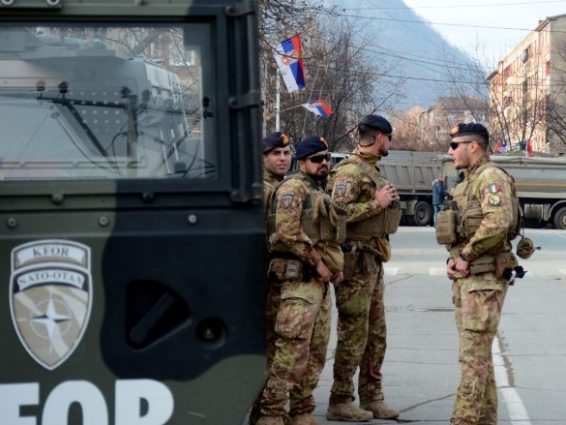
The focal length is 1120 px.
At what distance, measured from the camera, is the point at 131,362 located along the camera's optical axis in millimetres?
4086

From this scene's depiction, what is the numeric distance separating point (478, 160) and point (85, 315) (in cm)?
309

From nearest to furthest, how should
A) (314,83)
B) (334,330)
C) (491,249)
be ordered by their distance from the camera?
(491,249)
(334,330)
(314,83)

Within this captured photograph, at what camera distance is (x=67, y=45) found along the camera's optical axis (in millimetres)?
4191

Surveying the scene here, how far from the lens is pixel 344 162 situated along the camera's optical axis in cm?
735

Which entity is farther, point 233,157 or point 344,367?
point 344,367

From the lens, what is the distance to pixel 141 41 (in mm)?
4211

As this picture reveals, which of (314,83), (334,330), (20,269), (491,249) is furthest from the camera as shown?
(314,83)

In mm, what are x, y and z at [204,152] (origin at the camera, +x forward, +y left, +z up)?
(4197, 293, 224)

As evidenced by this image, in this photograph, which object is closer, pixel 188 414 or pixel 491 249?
pixel 188 414

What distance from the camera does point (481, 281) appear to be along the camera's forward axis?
629 centimetres

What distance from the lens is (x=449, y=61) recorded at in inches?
2878

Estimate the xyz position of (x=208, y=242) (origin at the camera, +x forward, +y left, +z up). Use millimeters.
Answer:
(4095, 271, -109)

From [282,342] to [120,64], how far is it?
2.37m

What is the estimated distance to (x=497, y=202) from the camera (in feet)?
20.3

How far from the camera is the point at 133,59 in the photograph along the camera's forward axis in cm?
423

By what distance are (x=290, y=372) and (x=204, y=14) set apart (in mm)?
2550

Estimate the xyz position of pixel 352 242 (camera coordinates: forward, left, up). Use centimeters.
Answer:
(719, -45, -19)

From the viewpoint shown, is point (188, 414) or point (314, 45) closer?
point (188, 414)

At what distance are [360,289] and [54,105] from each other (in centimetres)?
335

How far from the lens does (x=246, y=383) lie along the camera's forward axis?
13.7ft

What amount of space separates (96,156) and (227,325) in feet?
2.60

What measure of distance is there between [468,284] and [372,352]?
1.33 metres
